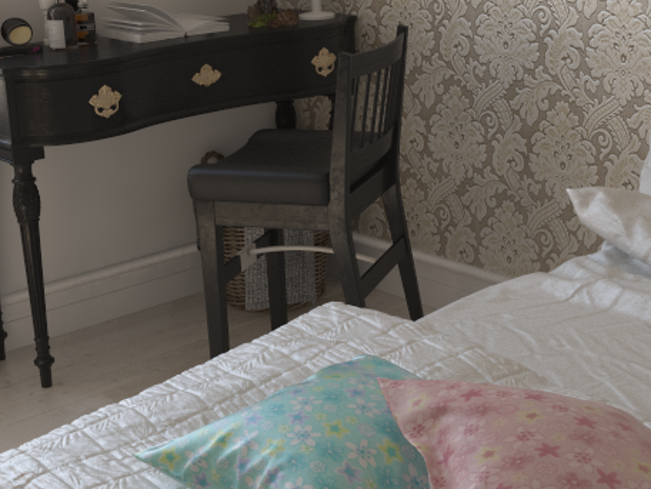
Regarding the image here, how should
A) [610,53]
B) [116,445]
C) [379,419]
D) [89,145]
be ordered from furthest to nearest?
[89,145]
[610,53]
[116,445]
[379,419]

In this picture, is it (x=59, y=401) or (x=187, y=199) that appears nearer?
(x=59, y=401)

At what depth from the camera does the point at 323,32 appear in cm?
344

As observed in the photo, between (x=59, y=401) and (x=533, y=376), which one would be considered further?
(x=59, y=401)

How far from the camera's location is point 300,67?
3.43 meters

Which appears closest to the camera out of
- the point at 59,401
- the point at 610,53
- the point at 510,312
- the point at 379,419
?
the point at 379,419

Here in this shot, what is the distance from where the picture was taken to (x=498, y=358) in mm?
1860

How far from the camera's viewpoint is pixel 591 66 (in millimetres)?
2998

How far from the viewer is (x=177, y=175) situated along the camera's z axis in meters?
3.75

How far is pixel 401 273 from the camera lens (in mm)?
3253

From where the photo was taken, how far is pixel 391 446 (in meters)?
1.46

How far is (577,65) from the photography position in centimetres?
303

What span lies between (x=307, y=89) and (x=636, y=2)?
0.98 metres

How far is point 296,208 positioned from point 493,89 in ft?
2.36

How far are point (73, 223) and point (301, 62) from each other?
0.79 metres

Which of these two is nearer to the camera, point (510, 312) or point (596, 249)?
point (510, 312)

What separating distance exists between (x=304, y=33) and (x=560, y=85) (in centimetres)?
74

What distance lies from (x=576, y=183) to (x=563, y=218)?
105 millimetres

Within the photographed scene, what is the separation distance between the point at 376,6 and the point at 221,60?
20.2 inches

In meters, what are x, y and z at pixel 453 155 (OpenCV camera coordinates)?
(0.35, -0.25, 3.44)

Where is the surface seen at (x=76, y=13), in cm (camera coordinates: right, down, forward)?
(-64, -60, 326)

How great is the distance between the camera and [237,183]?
2.87m

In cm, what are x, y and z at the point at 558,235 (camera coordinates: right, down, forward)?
(60, -2, 321)
